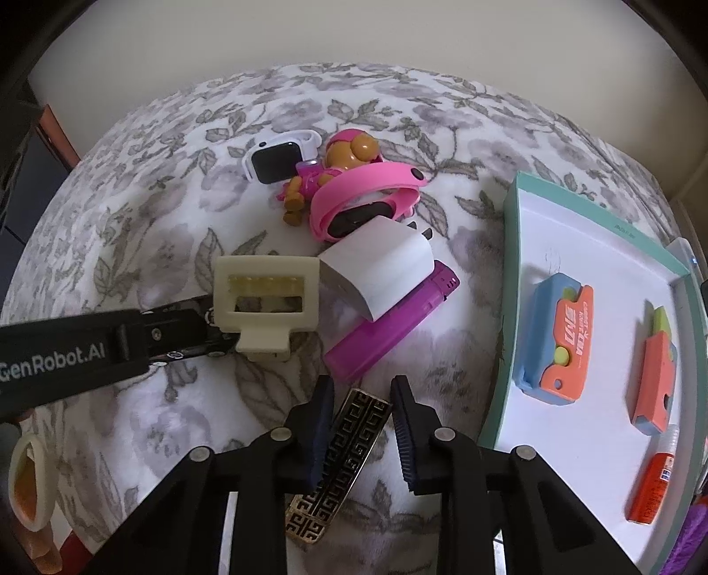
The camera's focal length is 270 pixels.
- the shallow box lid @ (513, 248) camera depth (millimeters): 128
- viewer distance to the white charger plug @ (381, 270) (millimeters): 113
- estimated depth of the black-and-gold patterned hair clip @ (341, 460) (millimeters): 108
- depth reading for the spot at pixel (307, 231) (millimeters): 162
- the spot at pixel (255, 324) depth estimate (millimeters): 113
